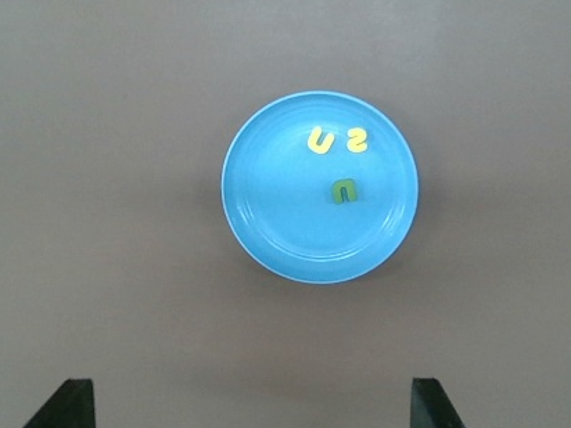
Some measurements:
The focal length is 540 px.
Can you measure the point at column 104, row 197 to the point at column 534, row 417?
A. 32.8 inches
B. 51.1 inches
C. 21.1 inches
C. 21.1 inches
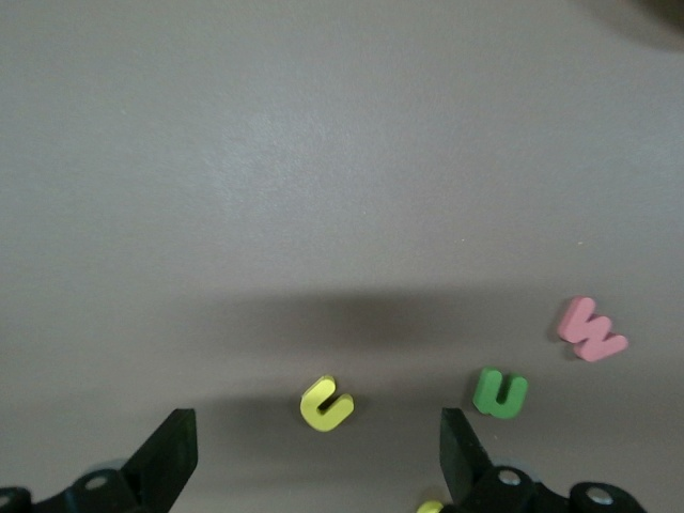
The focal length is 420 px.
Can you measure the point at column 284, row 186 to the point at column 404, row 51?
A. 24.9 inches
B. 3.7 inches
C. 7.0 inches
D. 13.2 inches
B. 3.7 inches
